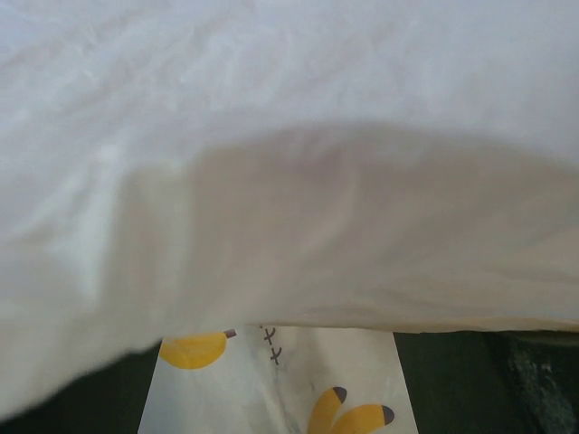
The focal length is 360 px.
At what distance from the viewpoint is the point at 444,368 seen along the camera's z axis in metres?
0.084

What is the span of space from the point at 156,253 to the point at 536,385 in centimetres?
11.7

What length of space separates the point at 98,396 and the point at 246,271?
0.060 meters

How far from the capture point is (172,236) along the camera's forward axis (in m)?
0.134

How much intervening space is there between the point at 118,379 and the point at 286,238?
7.0 centimetres

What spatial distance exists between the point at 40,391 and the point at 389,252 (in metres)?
0.105

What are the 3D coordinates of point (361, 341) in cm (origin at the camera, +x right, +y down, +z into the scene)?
(3.6, 6.4, 18.6)

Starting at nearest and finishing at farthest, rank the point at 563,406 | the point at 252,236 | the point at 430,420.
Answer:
the point at 563,406 < the point at 430,420 < the point at 252,236

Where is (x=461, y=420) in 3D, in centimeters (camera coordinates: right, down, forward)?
(3.8, 4.5, 7.8)

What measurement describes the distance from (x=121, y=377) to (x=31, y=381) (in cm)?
3.6

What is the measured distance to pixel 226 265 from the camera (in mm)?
133

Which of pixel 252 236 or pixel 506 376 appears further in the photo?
pixel 252 236

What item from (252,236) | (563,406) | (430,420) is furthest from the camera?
(252,236)

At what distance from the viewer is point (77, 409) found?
0.078 metres

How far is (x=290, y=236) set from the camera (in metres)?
0.135

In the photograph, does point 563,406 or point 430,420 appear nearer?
point 563,406

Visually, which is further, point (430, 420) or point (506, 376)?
point (430, 420)

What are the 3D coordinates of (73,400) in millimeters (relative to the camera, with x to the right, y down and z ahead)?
(-48, 40, 77)

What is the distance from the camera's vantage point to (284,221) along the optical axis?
0.451 ft

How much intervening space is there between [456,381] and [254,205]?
0.296ft

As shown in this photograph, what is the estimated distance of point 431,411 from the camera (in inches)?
3.66

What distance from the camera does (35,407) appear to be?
6.6cm

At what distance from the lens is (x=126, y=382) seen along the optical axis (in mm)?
100

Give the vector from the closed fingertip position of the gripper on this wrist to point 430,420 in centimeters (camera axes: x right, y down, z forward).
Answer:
(4.3, 3.4, -5.5)

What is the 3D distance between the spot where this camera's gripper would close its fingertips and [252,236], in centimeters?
2.0
